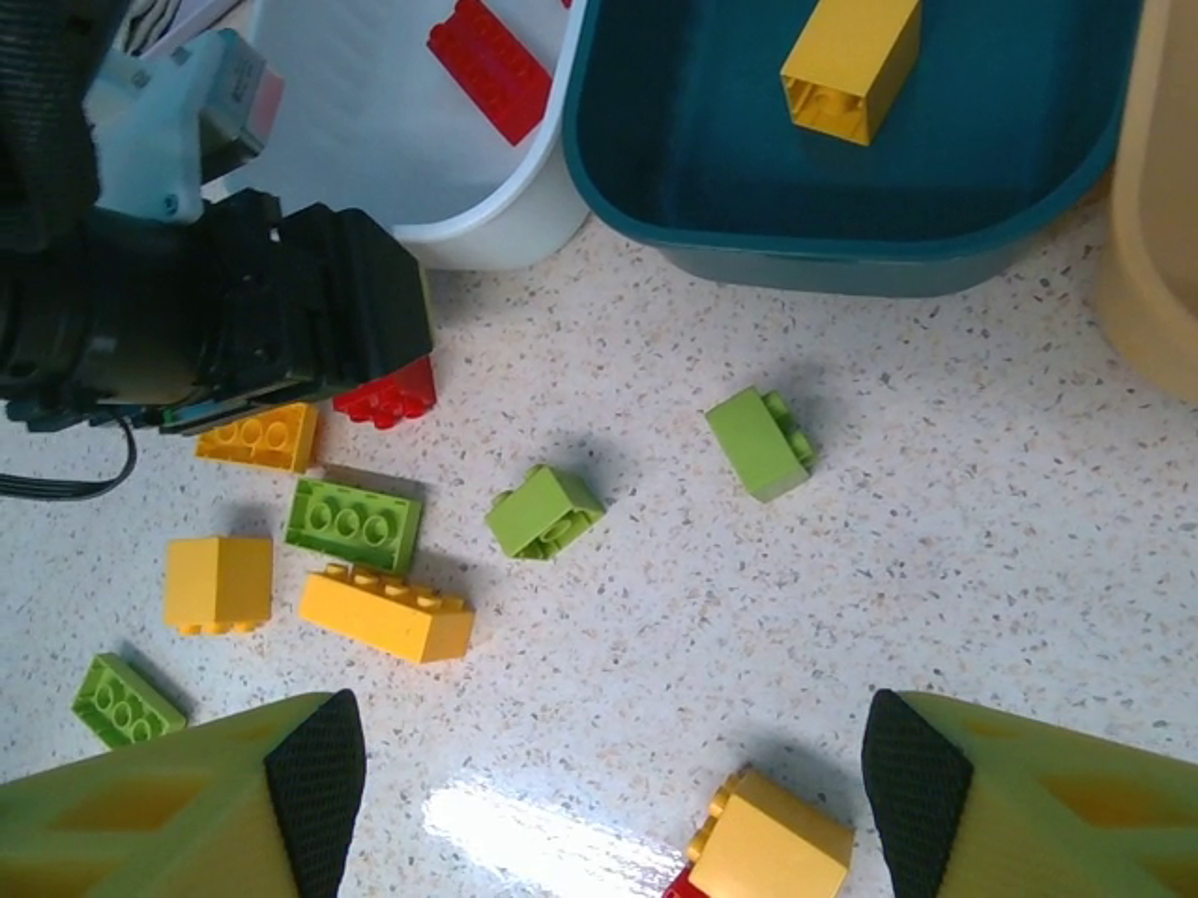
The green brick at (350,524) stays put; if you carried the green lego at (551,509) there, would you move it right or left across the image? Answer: left
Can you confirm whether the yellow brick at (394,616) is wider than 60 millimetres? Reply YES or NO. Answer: NO
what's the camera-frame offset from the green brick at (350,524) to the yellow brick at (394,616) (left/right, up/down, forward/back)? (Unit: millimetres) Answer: 32 millimetres to the right / 31 millimetres down / 44 millimetres back
